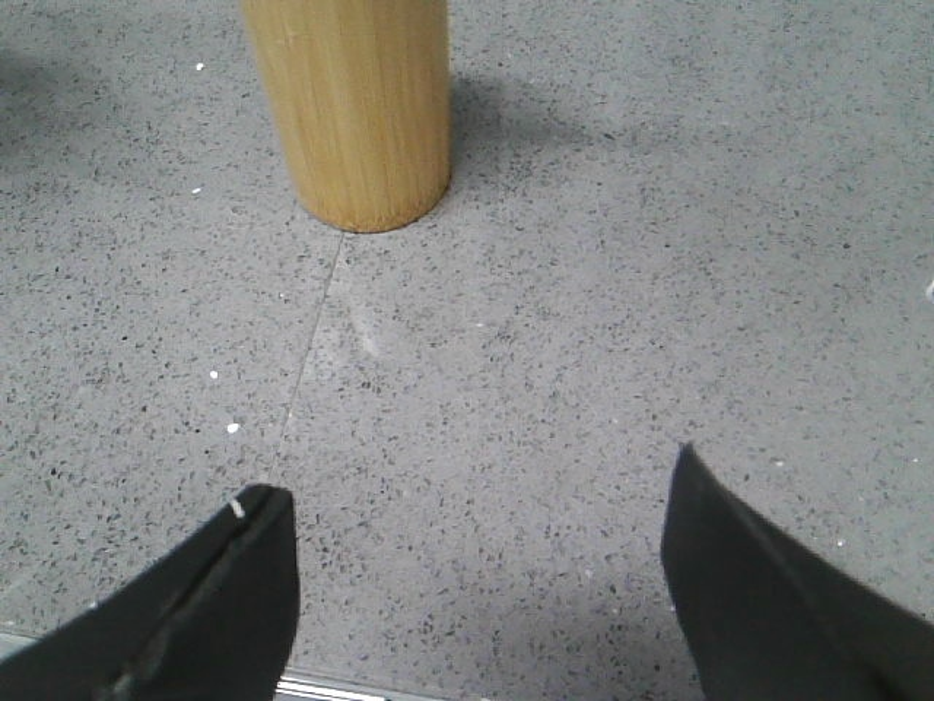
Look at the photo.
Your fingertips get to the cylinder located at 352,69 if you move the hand 1.8 inches to the left, 2.7 inches up and 7.3 inches forward.
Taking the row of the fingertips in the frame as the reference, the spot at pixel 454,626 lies below it.
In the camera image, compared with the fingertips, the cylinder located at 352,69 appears higher.
